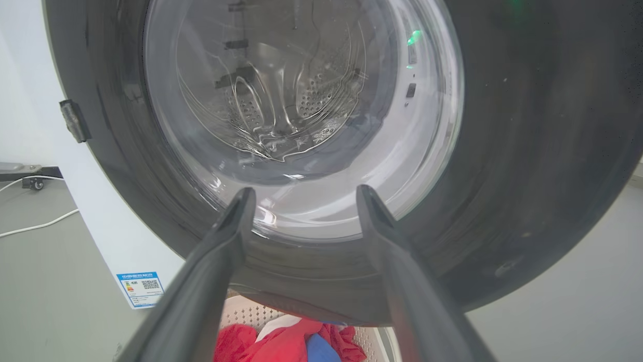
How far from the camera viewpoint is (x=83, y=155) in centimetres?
32.3

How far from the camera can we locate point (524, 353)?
55.3 centimetres

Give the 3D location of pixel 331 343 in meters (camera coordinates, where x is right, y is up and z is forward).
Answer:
(0.018, -0.289, 0.456)

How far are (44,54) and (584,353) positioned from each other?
1091mm

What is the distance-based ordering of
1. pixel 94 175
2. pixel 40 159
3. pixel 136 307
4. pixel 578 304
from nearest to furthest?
pixel 94 175, pixel 136 307, pixel 578 304, pixel 40 159

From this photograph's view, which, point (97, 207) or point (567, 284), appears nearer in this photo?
point (97, 207)

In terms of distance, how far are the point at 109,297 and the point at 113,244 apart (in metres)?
0.26

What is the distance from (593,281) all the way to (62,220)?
161.3 centimetres

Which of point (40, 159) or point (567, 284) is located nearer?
point (567, 284)

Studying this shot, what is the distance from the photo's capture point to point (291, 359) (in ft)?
1.26

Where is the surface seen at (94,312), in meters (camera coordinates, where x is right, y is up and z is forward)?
(-0.498, -0.289, 0.536)

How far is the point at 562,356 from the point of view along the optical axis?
54.8 cm

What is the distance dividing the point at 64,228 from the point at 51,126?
0.64 metres

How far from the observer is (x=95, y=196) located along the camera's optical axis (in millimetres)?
362

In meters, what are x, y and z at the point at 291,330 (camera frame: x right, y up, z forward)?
(-0.050, -0.249, 0.427)

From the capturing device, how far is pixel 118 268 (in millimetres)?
448

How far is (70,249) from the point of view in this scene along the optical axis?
0.66 meters

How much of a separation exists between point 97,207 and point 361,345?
49.6cm

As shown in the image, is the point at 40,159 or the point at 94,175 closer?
the point at 94,175

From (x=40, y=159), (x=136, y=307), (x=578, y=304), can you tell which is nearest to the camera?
(x=136, y=307)

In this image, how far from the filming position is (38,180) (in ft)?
2.81

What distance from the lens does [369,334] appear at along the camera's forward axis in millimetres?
443

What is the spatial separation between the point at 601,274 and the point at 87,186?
129.2cm
